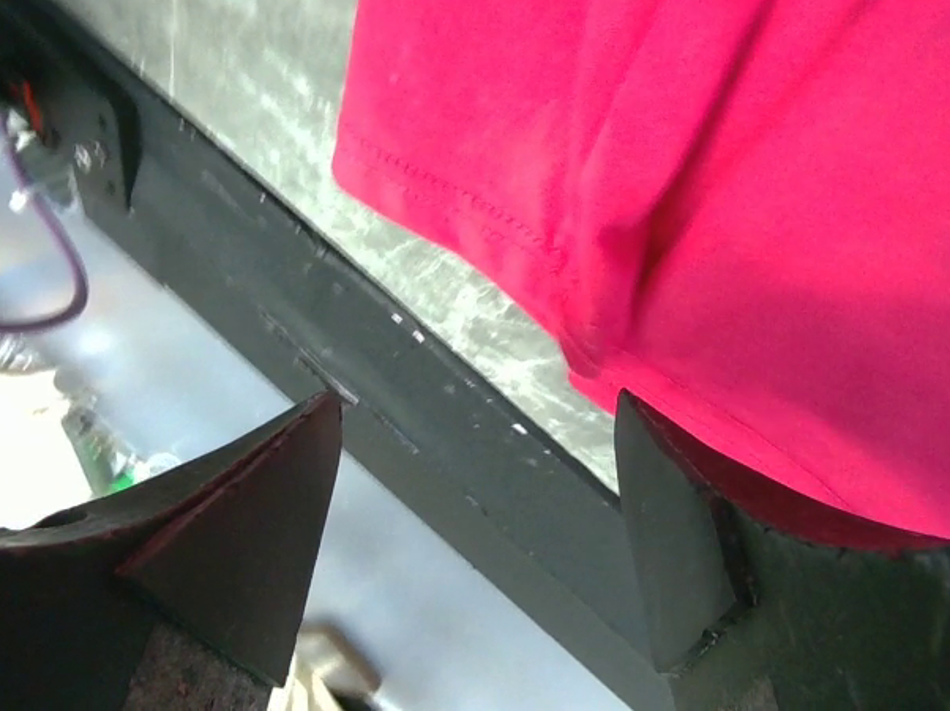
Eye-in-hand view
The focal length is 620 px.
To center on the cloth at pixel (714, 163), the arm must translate right.
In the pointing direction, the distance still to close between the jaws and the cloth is 32 millimetres.
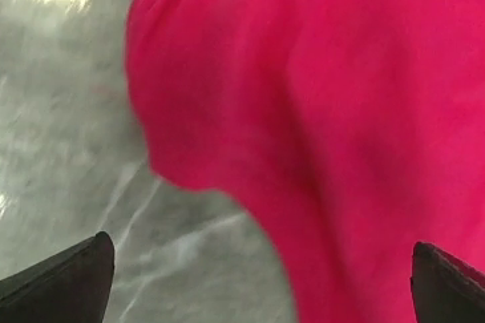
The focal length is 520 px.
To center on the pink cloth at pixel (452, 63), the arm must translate right.
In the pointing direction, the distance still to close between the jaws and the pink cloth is 120 millimetres.
